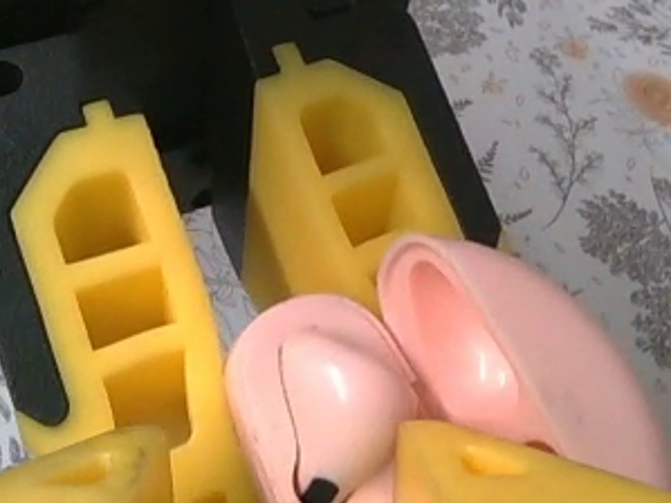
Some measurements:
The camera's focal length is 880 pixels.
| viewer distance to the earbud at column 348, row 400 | 93mm |
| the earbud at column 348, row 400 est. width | 13mm |
